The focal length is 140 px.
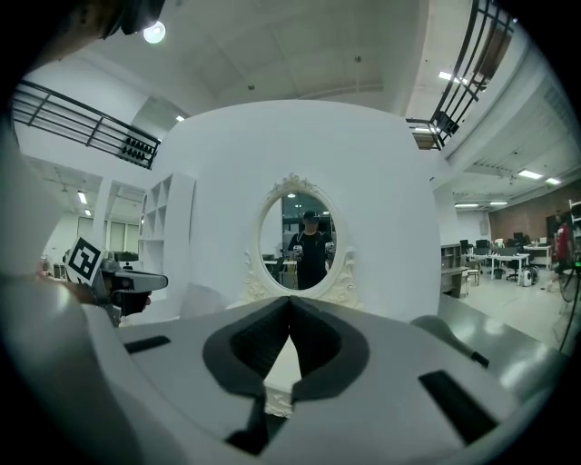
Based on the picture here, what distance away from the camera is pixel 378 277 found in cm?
60.4

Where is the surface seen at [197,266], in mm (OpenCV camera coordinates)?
(-809, 312, 1049)

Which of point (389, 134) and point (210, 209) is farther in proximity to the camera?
point (210, 209)

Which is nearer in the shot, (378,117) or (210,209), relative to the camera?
(378,117)

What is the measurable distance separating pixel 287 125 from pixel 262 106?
460mm

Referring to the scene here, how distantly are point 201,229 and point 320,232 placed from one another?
0.990m

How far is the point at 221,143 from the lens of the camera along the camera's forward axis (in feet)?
3.680

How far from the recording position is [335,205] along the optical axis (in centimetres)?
70.7

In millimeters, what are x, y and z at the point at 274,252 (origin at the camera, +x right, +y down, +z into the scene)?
(-91, 126, 812)

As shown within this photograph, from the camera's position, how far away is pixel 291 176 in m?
0.747

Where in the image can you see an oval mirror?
(308, 239)

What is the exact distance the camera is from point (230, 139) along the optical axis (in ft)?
3.543

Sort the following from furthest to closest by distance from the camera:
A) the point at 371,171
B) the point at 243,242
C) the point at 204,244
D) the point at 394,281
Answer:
the point at 204,244, the point at 243,242, the point at 371,171, the point at 394,281

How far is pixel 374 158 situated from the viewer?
66.6 cm

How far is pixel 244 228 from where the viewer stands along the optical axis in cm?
87.9

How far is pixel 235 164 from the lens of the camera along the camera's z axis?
98.7 cm

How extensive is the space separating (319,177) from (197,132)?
1827mm

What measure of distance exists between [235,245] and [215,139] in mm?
1179
